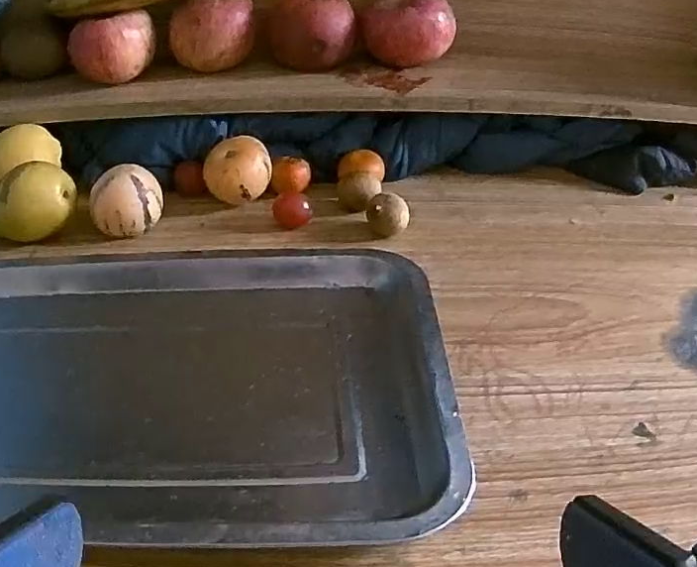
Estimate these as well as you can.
The segment joining the spot at (466, 9) and the shelf near (560, 58) has a length of 0.08 meters.
From where the picture was taken, the yellow pear near (28, 200) is about 0.43 meters away.
Seen from the camera, of the shelf near (560, 58) and the empty metal tray near (440, 356) the further one is the shelf.
From where the picture was taken, the dark cloth near (411, 136) is about 0.51 meters away.
